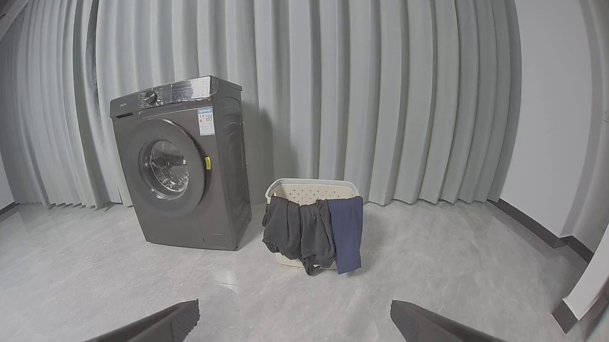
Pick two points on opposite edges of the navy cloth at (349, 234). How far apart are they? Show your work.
Actual size ≈ 10.6 cm
Opposite edges: (333, 236), (361, 233)
Size in the image = √((361 - 333)² + (236 - 233)²) = 28 px
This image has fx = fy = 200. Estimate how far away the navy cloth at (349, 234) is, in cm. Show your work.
Distance = focal length · actual size / size in the image = 200 · 10.6 / 28 = 75.7 cm
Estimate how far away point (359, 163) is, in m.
1.350
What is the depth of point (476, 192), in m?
1.411
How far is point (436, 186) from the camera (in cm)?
137.9
